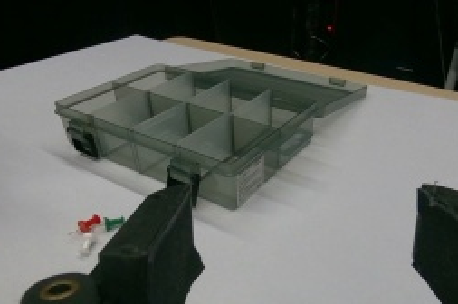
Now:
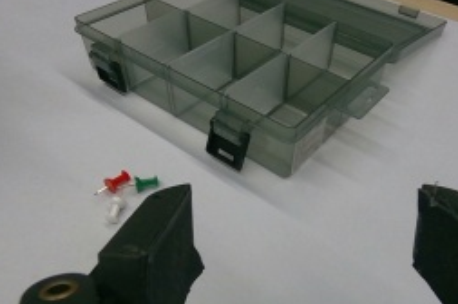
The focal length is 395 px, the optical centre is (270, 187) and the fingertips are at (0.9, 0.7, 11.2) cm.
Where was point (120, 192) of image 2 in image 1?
[91, 231]
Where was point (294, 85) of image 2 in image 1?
[240, 141]
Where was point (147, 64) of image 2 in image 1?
[115, 131]
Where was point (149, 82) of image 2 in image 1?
[118, 150]
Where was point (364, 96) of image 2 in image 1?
[293, 140]
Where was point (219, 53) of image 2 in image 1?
[176, 120]
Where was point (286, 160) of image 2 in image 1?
[233, 195]
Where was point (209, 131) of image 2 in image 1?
[166, 178]
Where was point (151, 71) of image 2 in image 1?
[118, 136]
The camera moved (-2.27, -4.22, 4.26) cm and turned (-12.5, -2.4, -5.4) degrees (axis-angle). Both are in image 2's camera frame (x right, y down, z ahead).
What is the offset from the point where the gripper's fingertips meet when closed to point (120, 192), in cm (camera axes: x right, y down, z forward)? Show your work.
Same point in image 1: (91, 231)
Lens distortion: small
Corrected for the turn = (91, 231) rotated by (12.5, 2.4, 5.4) degrees = (111, 128)
Parallax in y = 128 - 192 = -64 px
Pixels from centre = 128 - 187 = -59 px
Depth = (focal length * move down - pixels from centre * move ahead) / parallax = (395 * (-4.22) - (-59) * 4.26) / (-64) = (-1666.9 - (-251.34)) / (-64) = -1415.56 / (-64) = 22.1 cm
Right of the camera = (x - centre x) * depth / focal length = (120 - 270) * 22.1 / 395 = -8.4 cm
Down from the camera = (y - centre y) * depth / focal length = (192 - 187) * 22.1 / 395 = 0.3 cm
Offset = (right, down, depth) - fingertips = (-8.4, 0.3, 22.1) - (0.9, 0.7, 11.2) = (-9.3, -0.4, 10.9) cm
Between the fingers? no
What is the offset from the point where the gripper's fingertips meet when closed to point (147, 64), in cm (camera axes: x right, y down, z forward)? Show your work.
Same point in image 1: (115, 131)
Lens distortion: small
Corrected for the turn = (115, 131) rotated by (12.5, 2.4, 5.4) degrees = (135, 26)
Parallax in y = 26 - 64 = -38 px
Pixels from centre = 26 - 187 = -161 px
Depth = (focal length * move down - pixels from centre * move ahead) / parallax = (395 * (-4.22) - (-161) * 4.26) / (-38) = (-1666.9 - (-685.86)) / (-38) = -981.04 / (-38) = 25.8 cm
Right of the camera = (x - centre x) * depth / focal length = (147 - 270) * 25.8 / 395 = -8.0 cm
Down from the camera = (y - centre y) * depth / focal length = (64 - 187) * 25.8 / 395 = -8.0 cm
Offset = (right, down, depth) - fingertips = (-8.0, -8.0, 25.8) - (0.9, 0.7, 11.2) = (-8.9, -8.7, 14.6) cm
Between the fingers? no
